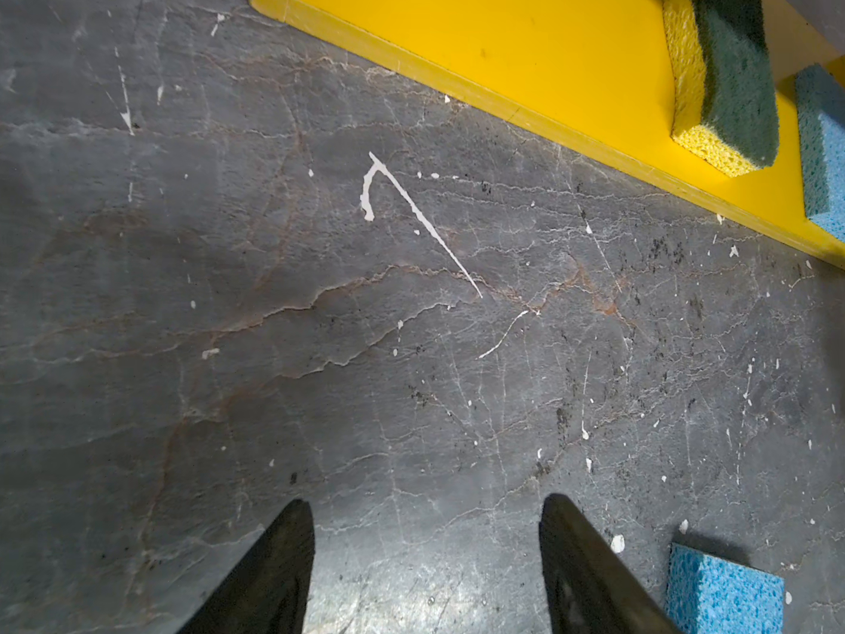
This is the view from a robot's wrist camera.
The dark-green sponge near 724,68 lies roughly 26.6 cm from the fingertips.
